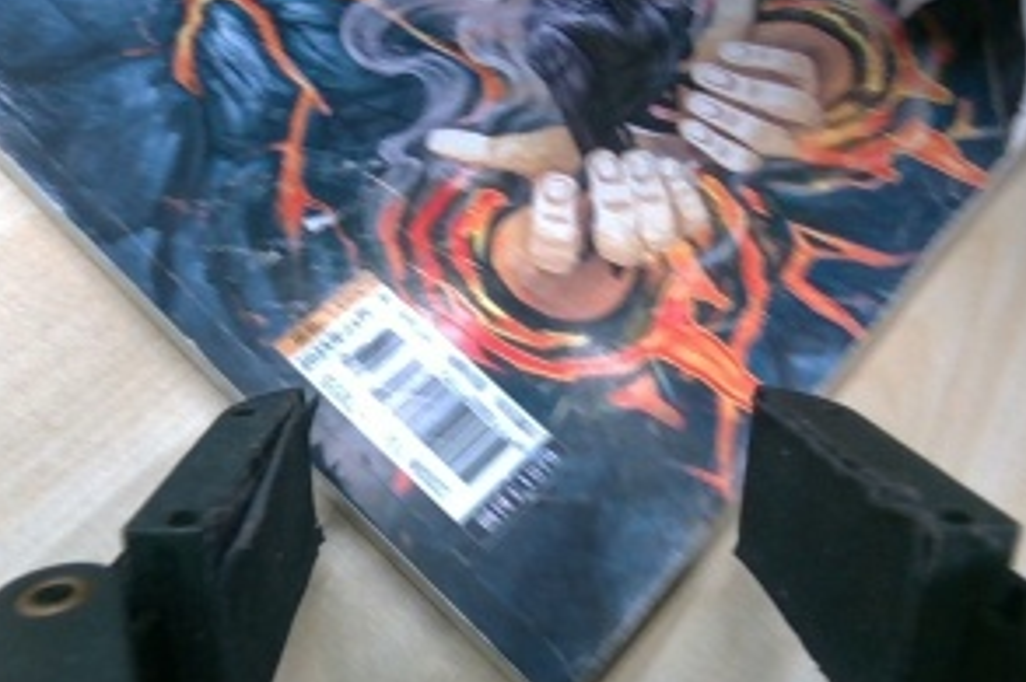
(1) Quick check: is the barcode label less than 2 in wide? True or false?
Solution: True
(2) Image question: is the barcode label up or down from the magazine?
Solution: Down
